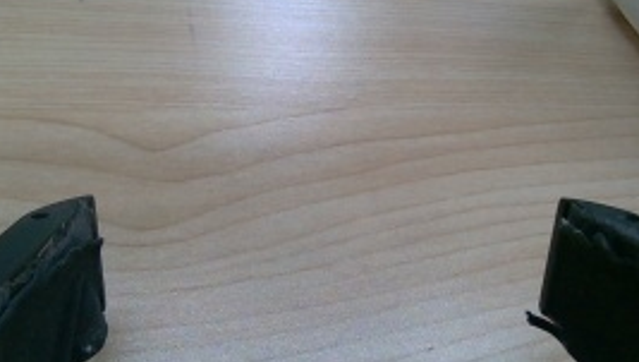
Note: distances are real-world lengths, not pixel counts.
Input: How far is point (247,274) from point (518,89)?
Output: 5 inches
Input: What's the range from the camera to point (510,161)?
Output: 6 inches
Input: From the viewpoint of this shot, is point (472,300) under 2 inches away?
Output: No
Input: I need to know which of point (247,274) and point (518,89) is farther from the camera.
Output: Point (518,89)
